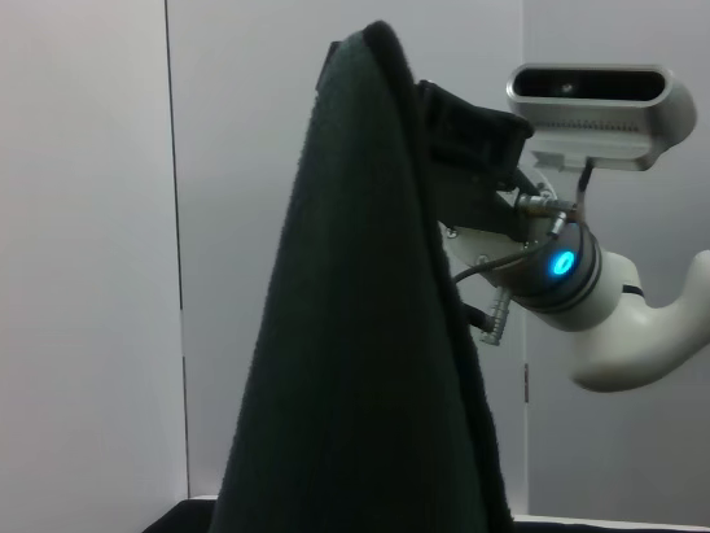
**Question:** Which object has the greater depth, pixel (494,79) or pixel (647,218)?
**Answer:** Pixel (647,218)

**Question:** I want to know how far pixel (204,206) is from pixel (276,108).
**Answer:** Roughly 0.129 m

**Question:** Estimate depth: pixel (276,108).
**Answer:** Roughly 0.813 m

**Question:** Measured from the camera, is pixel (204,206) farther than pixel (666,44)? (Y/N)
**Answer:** N

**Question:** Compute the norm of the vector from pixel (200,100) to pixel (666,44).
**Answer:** Roughly 0.732 m

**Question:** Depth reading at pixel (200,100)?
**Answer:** Roughly 0.823 m

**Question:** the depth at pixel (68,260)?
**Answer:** Roughly 0.677 m

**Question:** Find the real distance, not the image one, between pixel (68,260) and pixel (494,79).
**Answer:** Roughly 0.437 m

